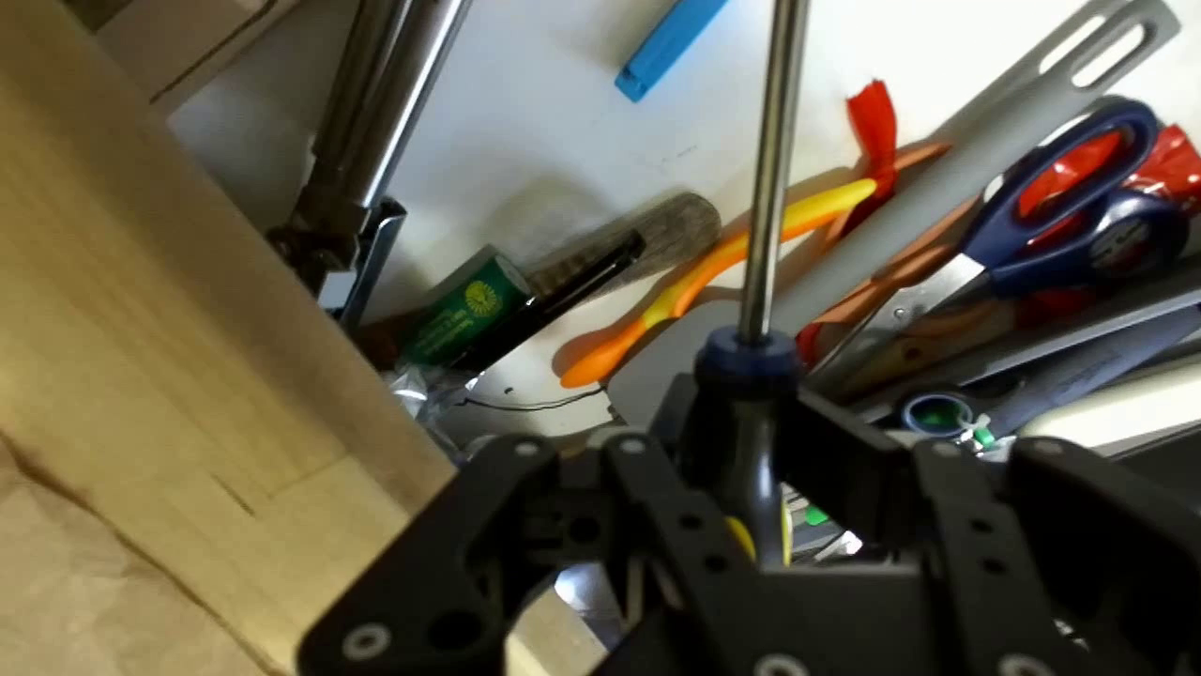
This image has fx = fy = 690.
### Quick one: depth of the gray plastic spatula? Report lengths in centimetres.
24.9 cm.

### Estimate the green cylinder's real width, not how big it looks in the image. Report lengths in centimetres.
2.4 cm.

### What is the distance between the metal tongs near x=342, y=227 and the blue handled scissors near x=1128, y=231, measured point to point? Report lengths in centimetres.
31.3 cm.

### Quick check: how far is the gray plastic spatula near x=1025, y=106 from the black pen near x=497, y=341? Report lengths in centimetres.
22.5 cm.

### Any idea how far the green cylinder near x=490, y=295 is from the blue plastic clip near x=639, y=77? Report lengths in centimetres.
11.1 cm.

